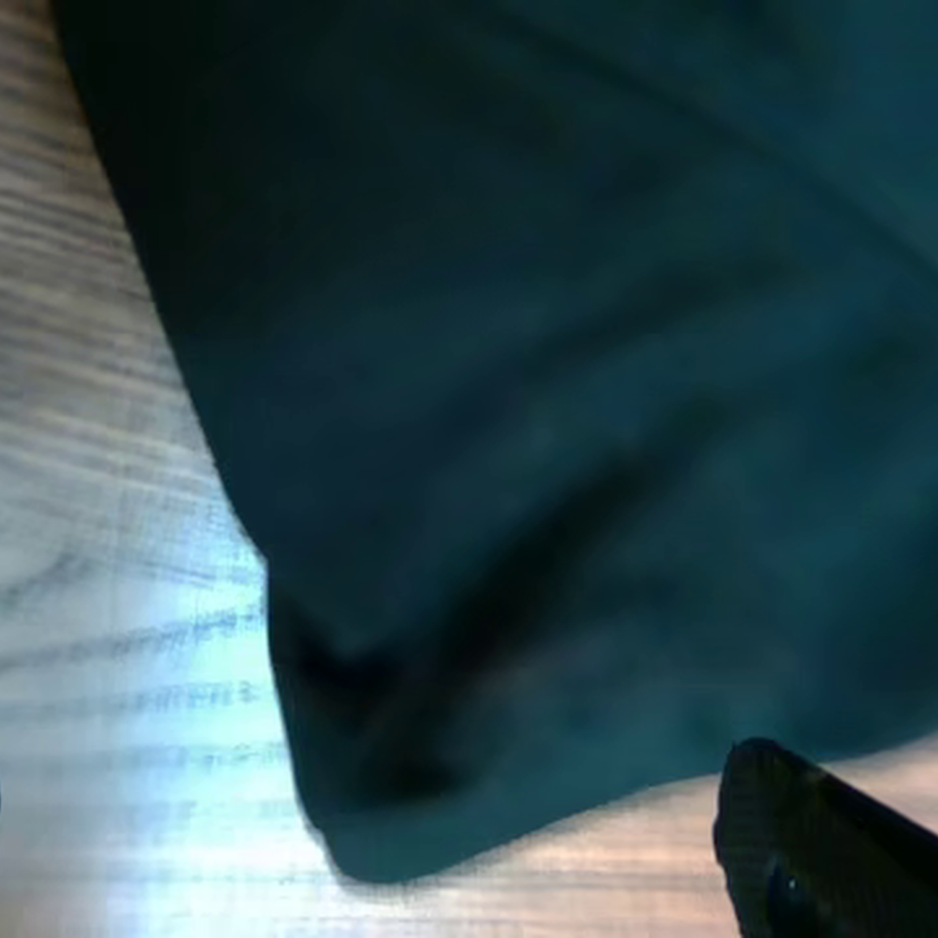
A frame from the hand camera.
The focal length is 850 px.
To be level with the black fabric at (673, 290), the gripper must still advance 5.3 cm.
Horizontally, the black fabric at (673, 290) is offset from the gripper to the right.
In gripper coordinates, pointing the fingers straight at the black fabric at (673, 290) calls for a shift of 4.7 cm right and 4.1 cm up.
